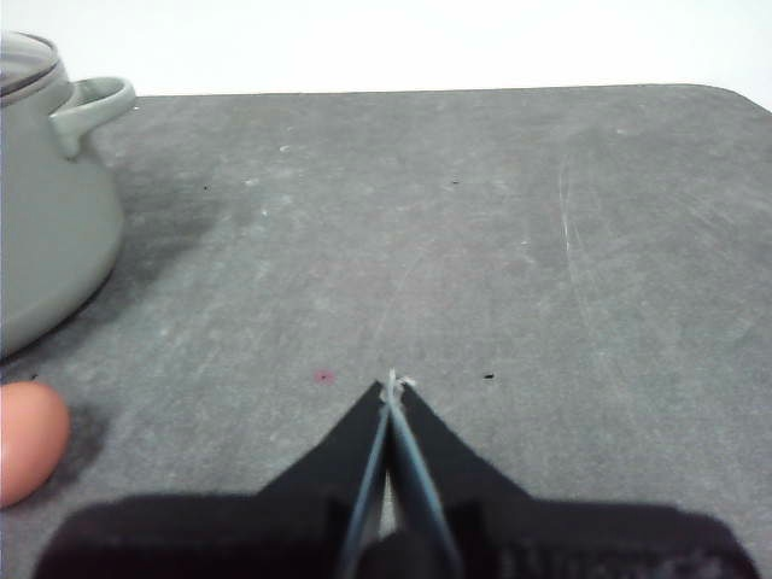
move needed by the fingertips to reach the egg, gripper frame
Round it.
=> 15 cm to the left, 7 cm down and 7 cm forward
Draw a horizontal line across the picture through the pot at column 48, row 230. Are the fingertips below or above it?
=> below
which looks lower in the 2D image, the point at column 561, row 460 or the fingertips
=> the point at column 561, row 460
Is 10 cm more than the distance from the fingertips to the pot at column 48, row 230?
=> no
